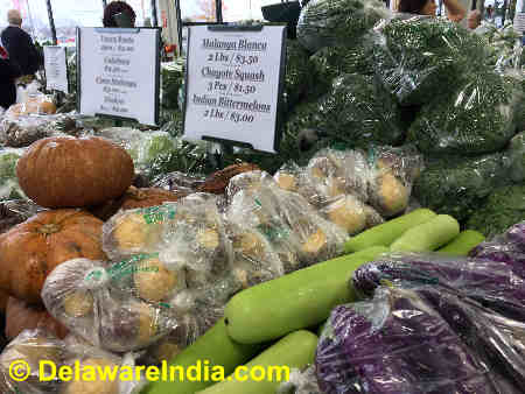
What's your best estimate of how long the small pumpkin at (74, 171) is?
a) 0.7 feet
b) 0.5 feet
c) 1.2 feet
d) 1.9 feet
a)
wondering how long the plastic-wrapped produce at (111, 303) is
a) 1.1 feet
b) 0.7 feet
b)
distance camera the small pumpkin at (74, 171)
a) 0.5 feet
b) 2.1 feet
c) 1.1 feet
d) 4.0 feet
d)
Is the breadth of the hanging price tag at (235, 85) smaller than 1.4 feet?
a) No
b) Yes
b)
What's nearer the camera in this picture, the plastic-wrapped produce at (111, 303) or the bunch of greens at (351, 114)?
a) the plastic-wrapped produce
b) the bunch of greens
a)
